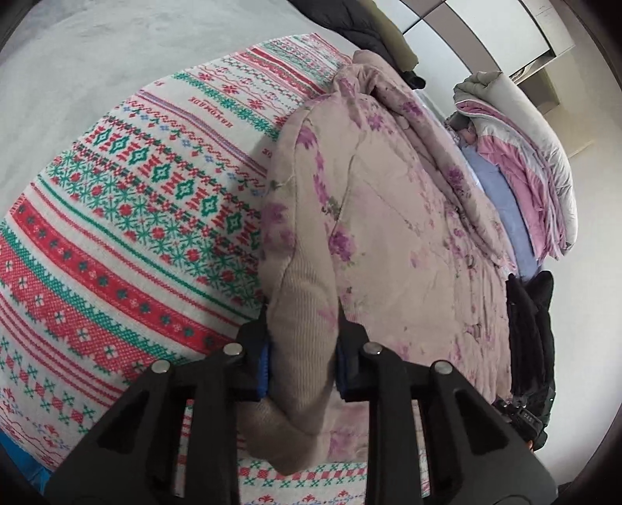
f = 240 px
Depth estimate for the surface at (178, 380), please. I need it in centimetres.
About 6.4 cm
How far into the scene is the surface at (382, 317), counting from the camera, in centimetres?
About 14.2 cm
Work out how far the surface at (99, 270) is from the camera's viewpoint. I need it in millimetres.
About 80 mm
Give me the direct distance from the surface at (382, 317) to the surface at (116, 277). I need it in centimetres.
About 15.1 cm
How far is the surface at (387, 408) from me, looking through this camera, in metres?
About 0.052 m
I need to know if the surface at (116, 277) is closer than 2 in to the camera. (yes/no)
No
